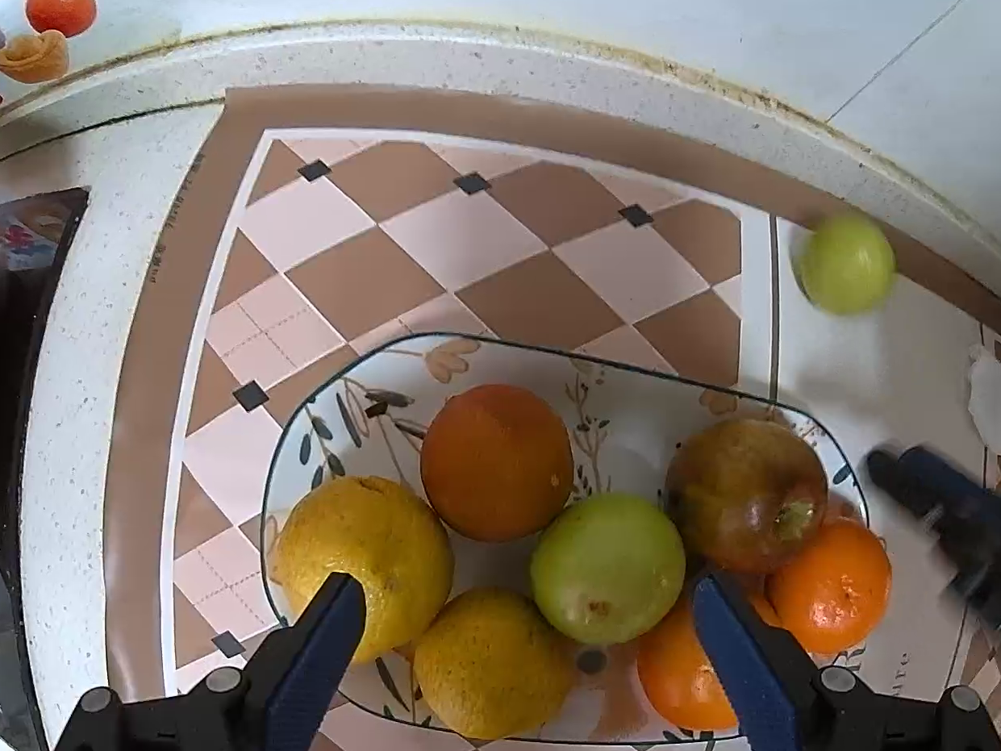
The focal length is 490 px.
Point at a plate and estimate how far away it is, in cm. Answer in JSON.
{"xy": [331, 410], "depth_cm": 18.1}
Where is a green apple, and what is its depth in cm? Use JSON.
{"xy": [608, 568], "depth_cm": 14.7}
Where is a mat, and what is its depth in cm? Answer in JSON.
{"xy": [442, 234], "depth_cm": 21.4}
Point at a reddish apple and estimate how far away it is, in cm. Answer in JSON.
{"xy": [746, 491], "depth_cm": 15.9}
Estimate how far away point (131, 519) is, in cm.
18.7
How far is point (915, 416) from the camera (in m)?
0.242
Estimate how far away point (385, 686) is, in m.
0.179
